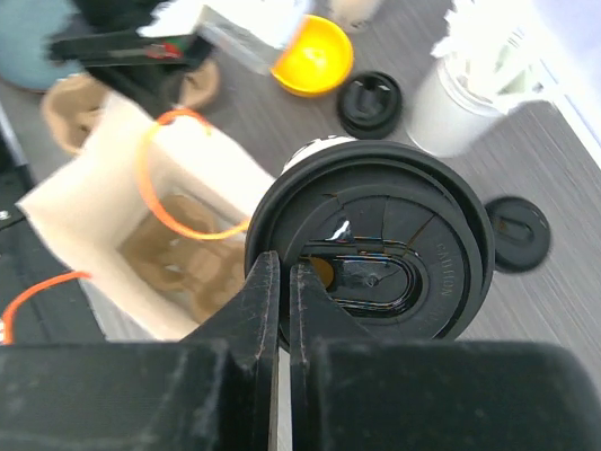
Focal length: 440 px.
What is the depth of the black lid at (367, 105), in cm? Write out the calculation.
Physical size ≈ 8.4 cm
Edges: (337, 105), (401, 105)
Apparent size = 401 - 337 = 64 px
Depth = focal length × physical size / apparent size = 440 × 8.4 / 64 = 57.8 cm
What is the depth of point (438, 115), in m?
0.537
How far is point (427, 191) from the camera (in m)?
0.139
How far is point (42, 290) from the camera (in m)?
0.541
